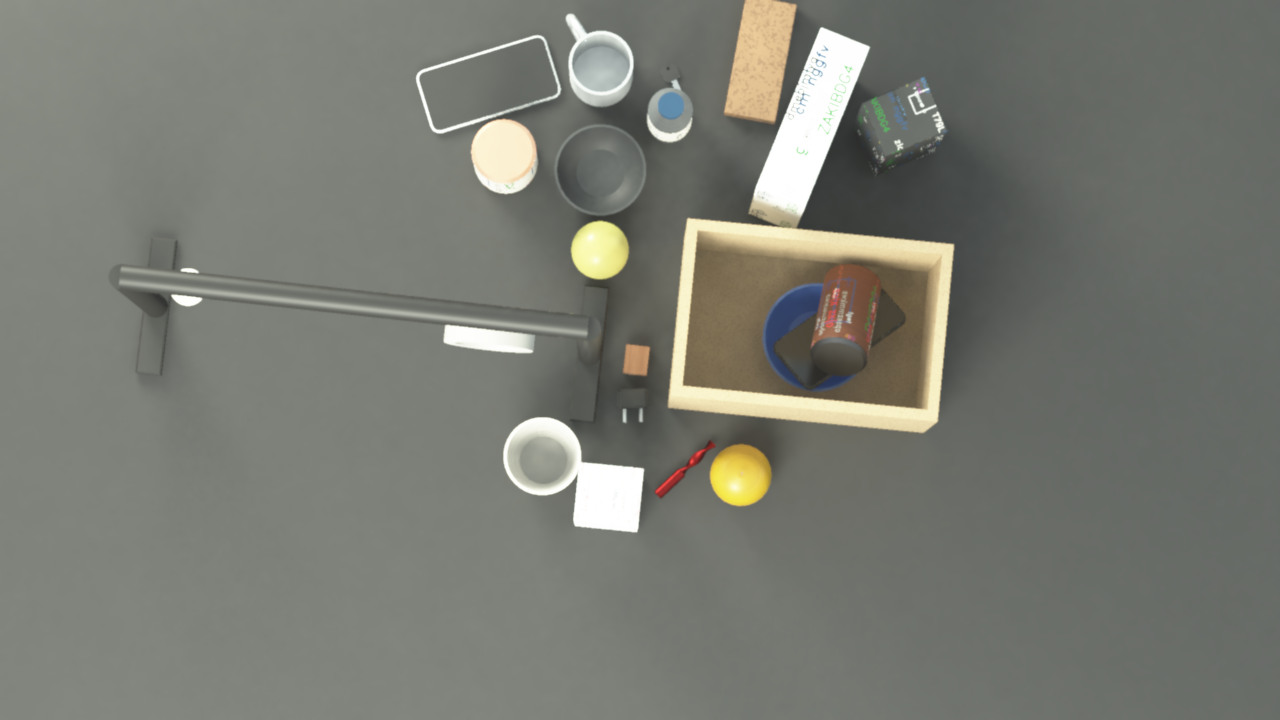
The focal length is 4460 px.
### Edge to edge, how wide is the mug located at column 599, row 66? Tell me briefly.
The mug located at column 599, row 66 has a width of 0.07 meters.

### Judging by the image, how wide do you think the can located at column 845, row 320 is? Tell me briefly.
The breadth of the can located at column 845, row 320 is about 0.06 meters.

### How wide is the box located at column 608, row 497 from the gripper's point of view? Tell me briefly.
To fit around the box located at column 608, row 497, the fingers should spread 0.07 meters.

